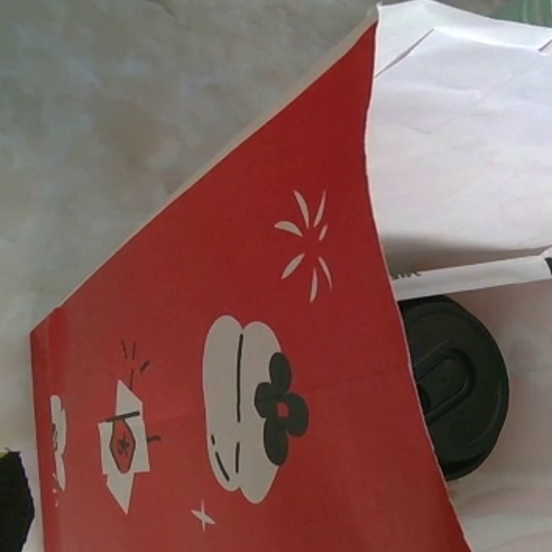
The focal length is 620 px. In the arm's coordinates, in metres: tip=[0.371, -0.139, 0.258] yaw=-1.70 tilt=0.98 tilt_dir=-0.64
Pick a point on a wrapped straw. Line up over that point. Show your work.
Wrapped straw: pixel (476, 275)
Where the gripper would land: (330, 487)
Gap right in the image ≈ 0.159 m
Gap up in the image ≈ 0.095 m
Image right, in the arm's axes = (cos(yaw), sin(yaw)) = (cos(-1.70), sin(-1.70)) = (-0.129, -0.992)
Image up, in the arm's axes = (-sin(yaw), cos(yaw)) = (0.992, -0.129)
Move = gap right · image right + gap up · image up = 0.159 · (-0.129, -0.992) + 0.095 · (0.992, -0.129) = (0.074, -0.170) m
New position = tip + move = (0.371, -0.139) + (0.074, -0.170) = (0.445, -0.309) m
Length of the move = √(0.074² + (-0.170)²) = 0.185 m
Already lined up (within 0.02 m)? 0.185 ≥ 0.02, so no
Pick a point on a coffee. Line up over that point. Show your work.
Coffee: pixel (456, 384)
Where the gripper would land: (330, 487)
Gap right in the image ≈ 0.155 m
Gap up in the image ≈ 0.045 m
Image right, in the arm's axes = (cos(yaw), sin(yaw)) = (cos(-1.70), sin(-1.70)) = (-0.129, -0.992)
Image up, in the arm's axes = (-sin(yaw), cos(yaw)) = (0.992, -0.129)
Move = gap right · image right + gap up · image up = 0.155 · (-0.129, -0.992) + 0.045 · (0.992, -0.129) = (0.025, -0.160) m
New position = tip + move = (0.371, -0.139) + (0.025, -0.160) = (0.396, -0.299) m
Length of the move = √(0.025² + (-0.160)²) = 0.162 m
Already lined up (within 0.02 m)? 0.162 ≥ 0.02, so no
